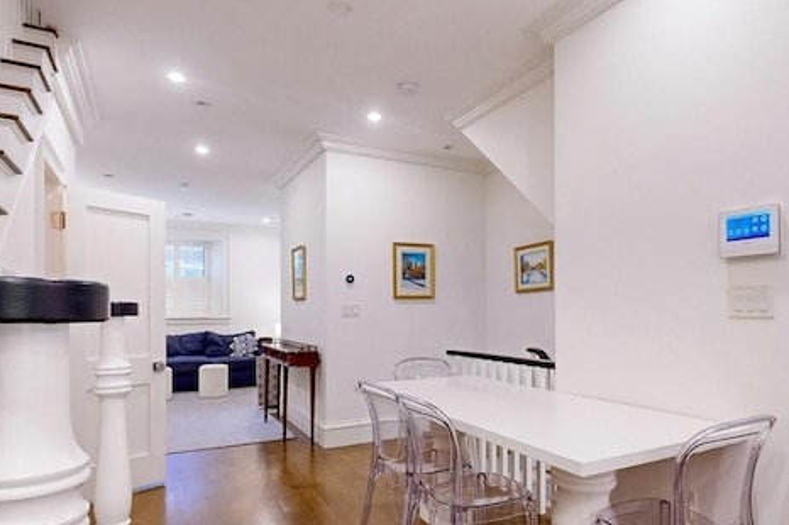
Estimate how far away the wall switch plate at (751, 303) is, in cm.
182.2
